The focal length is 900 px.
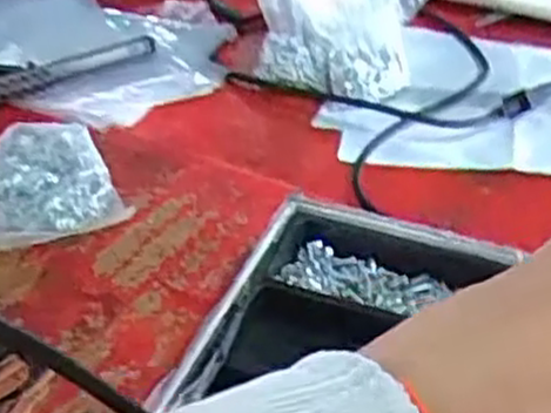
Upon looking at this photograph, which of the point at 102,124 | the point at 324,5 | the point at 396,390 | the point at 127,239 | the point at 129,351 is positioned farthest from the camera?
the point at 324,5

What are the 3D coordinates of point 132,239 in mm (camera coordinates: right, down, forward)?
(-94, 22, 594)

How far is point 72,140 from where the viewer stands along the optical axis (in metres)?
0.664

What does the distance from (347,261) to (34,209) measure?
0.689 feet

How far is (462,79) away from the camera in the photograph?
0.791 m

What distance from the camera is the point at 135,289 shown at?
0.561m

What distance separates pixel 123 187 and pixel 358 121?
20.0cm

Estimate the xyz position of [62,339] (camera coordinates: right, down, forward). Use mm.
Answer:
(-124, 78, 525)

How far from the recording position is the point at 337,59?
29.69 inches

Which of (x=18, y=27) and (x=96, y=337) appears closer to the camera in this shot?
(x=96, y=337)

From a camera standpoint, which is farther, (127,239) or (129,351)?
(127,239)

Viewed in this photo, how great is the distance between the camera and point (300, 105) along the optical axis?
754mm

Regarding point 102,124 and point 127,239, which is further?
point 102,124

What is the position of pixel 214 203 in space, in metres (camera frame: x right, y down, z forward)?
(-0.043, -0.002, 0.636)

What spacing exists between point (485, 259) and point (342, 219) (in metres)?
0.092

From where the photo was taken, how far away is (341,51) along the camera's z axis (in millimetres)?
756

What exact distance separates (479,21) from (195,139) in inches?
13.67

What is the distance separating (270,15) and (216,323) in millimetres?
452

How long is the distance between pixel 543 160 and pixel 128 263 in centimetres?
33.5

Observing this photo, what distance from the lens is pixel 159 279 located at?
569 mm

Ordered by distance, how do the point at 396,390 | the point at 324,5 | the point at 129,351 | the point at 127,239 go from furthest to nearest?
the point at 324,5 → the point at 127,239 → the point at 129,351 → the point at 396,390

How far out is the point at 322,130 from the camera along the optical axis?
2.399ft

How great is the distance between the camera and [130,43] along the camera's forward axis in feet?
2.665
